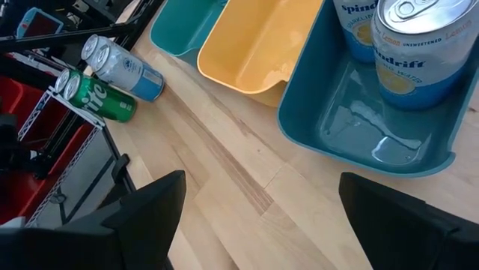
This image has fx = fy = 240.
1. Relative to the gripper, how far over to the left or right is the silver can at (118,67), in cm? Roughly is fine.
22 cm left.
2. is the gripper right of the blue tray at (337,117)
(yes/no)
No.
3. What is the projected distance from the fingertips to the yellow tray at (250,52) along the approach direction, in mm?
316 mm.
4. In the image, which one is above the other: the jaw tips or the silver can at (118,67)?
The silver can at (118,67).
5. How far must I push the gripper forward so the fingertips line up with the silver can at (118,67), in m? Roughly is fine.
0.34 m.
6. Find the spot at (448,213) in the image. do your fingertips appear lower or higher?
Higher.
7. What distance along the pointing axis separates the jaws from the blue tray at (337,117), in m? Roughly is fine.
0.18 m.
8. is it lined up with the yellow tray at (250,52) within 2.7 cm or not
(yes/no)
No.
